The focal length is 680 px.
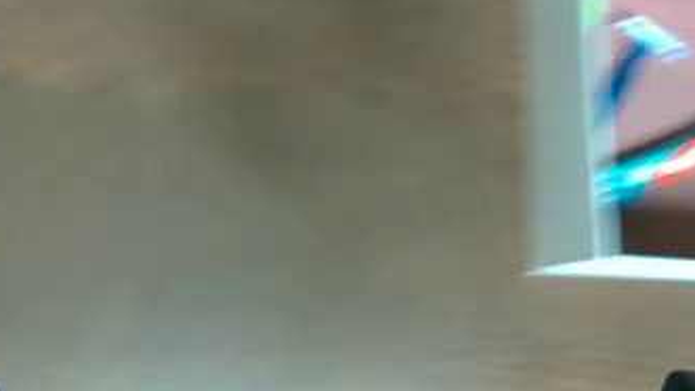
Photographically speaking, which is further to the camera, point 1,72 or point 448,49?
point 448,49

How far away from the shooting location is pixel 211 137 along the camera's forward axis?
0.406 meters

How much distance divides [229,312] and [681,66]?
0.333m

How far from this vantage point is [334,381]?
0.393 meters

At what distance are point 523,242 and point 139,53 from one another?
0.857 feet

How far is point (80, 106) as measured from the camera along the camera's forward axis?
15.62 inches

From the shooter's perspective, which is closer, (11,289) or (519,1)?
(11,289)

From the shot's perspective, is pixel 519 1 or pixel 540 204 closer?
pixel 540 204

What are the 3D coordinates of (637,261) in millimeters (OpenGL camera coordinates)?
(139, -32, -336)

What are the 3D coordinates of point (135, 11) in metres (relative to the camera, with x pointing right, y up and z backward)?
(-0.131, 0.114, -0.411)

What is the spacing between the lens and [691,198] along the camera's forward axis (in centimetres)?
44.3

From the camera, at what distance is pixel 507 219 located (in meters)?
0.425

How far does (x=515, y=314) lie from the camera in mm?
416

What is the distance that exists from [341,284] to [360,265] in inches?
0.62

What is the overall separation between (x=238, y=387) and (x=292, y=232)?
9.3 cm

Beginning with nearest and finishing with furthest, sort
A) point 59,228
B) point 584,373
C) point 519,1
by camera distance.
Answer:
point 59,228 → point 584,373 → point 519,1

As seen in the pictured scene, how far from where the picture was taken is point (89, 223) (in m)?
0.386

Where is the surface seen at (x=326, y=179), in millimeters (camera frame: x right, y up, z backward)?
(-13, 10, -412)

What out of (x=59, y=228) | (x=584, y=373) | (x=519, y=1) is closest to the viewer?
(x=59, y=228)

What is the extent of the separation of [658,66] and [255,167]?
0.273m

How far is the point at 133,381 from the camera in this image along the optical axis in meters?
0.376

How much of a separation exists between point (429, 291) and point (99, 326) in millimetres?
191

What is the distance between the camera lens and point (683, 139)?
17.35 inches
